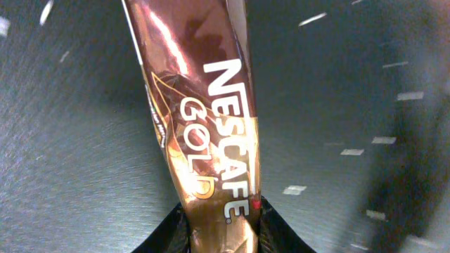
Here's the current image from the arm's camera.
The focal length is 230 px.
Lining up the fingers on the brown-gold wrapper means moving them 9 mm left and 68 mm up.
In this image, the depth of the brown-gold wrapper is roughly 65 mm.
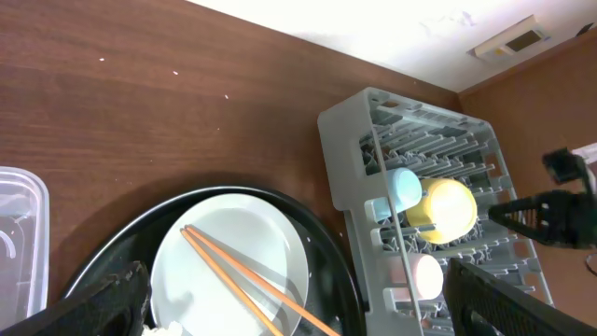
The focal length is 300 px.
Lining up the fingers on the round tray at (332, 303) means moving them 47 mm right and 282 mm down.
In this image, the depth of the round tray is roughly 421 mm.
